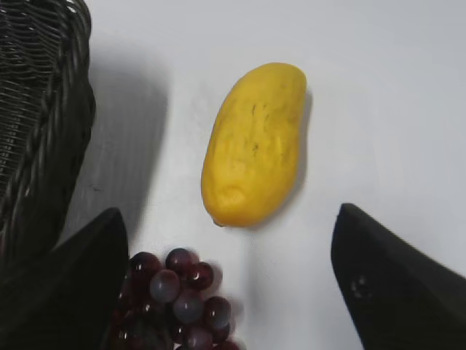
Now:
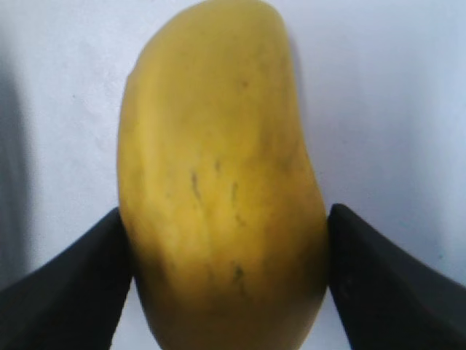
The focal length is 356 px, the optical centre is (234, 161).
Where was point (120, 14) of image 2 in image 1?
[215, 59]
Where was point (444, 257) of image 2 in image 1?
[381, 192]
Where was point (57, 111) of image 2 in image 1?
[180, 98]
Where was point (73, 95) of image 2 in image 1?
[188, 92]
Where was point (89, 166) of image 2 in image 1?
[190, 125]
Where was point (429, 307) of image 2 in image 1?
on the gripper
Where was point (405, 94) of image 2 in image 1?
[351, 101]
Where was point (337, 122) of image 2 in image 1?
[316, 112]
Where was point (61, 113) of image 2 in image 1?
[181, 99]
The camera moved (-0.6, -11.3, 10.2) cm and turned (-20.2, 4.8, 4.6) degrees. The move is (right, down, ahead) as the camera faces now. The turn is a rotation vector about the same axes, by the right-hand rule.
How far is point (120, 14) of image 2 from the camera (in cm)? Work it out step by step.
In image 1: (215, 59)
Lens distortion: small
Without the rotation = (215, 59) rotated by (20.2, -4.8, -4.6) degrees = (162, -98)
Shift in y = -98 - 14 = -112 px
Pixels from centre = -98 - 161 = -259 px
Depth = (focal length * move down - pixels from centre * move ahead) / shift = (356 * (-11.3) - (-259) * 10.2) / (-112) = (-4022.8 - (-2641.8)) / (-112) = -1381 / (-112) = 12.3 cm
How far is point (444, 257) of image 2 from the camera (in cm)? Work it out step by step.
In image 1: (381, 192)
Lens distortion: small
Without the rotation = (381, 192) rotated by (20.2, -4.8, -4.6) degrees = (349, 54)
Shift in y = 54 - 257 = -203 px
Pixels from centre = 54 - 161 = -107 px
Depth = (focal length * move down - pixels from centre * move ahead) / shift = (356 * (-11.3) - (-107) * 10.2) / (-203) = (-4022.8 - (-1091.4)) / (-203) = -2931.4 / (-203) = 14.4 cm
